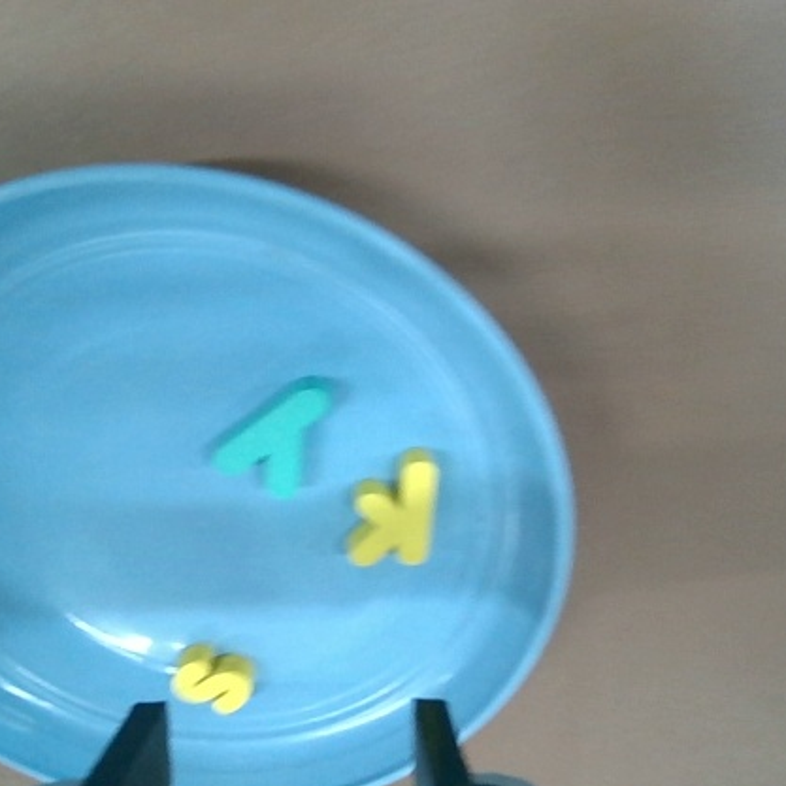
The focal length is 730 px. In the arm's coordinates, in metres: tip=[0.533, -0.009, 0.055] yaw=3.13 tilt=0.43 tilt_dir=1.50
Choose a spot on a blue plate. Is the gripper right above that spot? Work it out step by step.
Blue plate: pixel (23, 532)
Spot straight below the gripper: (306, 575)
Gap right in the image: about -0.081 m
Gap up in the image: about 0.016 m
Image right, in the arm's axes = (cos(yaw), sin(yaw)) = (cos(3.13), sin(3.13)) = (-1.000, 0.012)
Image up, in the arm's axes = (-sin(yaw), cos(yaw)) = (-0.012, -1.000)
Move = gap right * image right + gap up * image up = -0.081 * (-1.000, 0.012) + 0.016 * (-0.012, -1.000) = (0.081, -0.017) m
Target = tip + move = (0.533, -0.009) + (0.081, -0.017) = (0.614, -0.026) m
Length of the move = sqrt(0.081^2 + (-0.017)^2) = 0.083 m
Lined up (within 0.02 m)? 0.083 >= 0.02, so no
